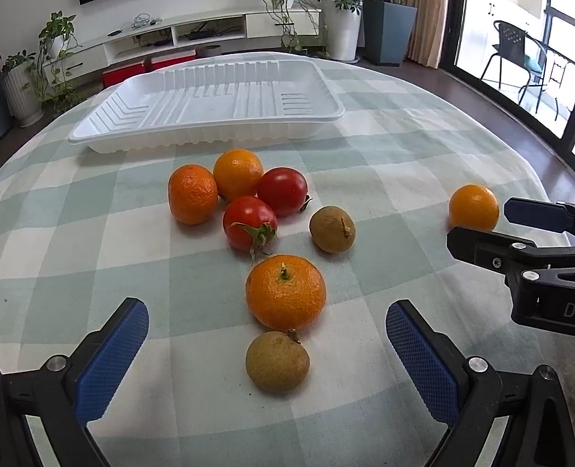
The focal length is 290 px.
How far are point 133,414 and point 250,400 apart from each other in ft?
0.193

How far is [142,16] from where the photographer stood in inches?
57.94

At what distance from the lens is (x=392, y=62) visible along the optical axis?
1941mm

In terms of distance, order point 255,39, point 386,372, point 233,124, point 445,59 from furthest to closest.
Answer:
point 445,59 > point 255,39 > point 233,124 > point 386,372

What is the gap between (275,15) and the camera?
1.531 meters

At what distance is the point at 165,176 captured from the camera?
0.221 metres

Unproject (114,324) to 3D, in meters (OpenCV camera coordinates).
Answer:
(-0.057, 0.031, 0.081)

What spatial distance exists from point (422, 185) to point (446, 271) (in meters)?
0.082

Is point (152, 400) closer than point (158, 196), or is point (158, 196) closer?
point (152, 400)

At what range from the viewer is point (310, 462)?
9.7 centimetres

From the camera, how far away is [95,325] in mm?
134

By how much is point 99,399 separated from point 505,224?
277mm

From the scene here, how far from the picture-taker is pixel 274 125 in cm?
22.8

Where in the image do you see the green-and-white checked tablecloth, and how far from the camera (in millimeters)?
[135,247], 174 millimeters

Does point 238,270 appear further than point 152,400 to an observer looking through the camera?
Yes

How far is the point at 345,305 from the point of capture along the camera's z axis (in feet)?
0.501

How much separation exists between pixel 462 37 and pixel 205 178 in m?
2.914

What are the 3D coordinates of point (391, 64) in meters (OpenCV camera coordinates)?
(0.874, -1.351, 1.959)
